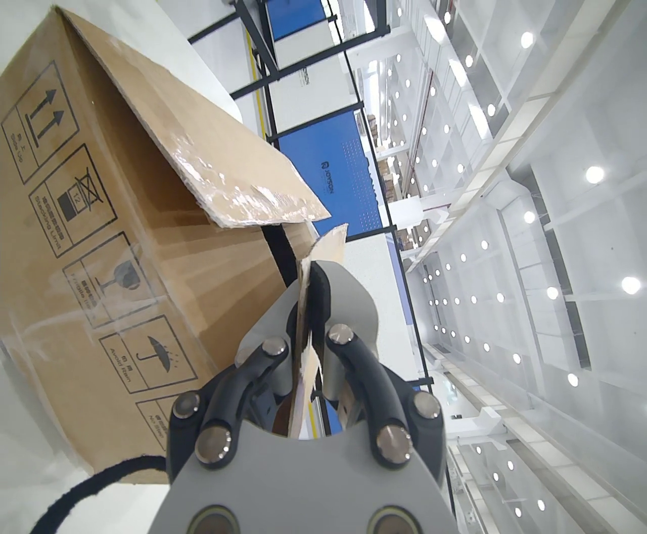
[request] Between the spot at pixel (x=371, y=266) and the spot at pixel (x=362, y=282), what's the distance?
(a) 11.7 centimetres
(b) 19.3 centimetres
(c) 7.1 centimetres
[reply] (b)
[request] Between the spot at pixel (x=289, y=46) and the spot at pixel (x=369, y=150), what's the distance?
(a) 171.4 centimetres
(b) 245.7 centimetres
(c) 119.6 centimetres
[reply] (a)
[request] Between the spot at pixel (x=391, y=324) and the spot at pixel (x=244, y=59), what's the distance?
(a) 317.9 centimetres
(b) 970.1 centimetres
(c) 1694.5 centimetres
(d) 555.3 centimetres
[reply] (a)
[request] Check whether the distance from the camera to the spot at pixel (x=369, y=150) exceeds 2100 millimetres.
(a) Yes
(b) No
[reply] (a)
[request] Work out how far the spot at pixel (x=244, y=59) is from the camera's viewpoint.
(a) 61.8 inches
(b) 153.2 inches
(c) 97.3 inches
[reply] (c)
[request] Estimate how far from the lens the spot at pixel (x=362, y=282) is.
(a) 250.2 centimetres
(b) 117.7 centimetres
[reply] (a)
